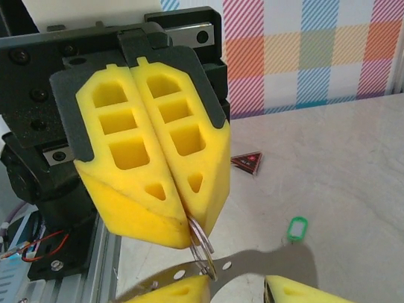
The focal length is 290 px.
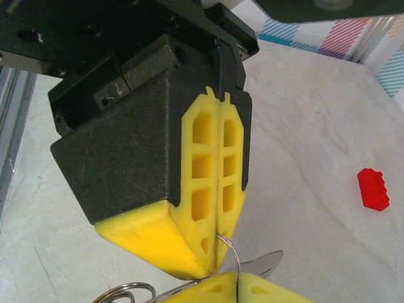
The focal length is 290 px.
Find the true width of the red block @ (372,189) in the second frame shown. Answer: It's about 1.5 inches across.
